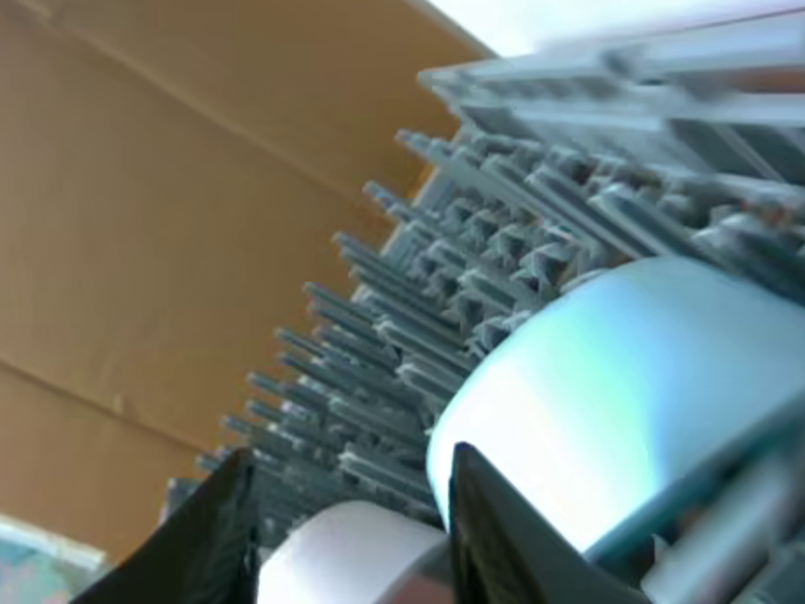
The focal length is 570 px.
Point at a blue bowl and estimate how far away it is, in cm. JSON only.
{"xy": [629, 414], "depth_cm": 11.1}
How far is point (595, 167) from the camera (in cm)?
34.9
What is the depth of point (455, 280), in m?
0.437
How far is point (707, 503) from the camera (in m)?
0.104
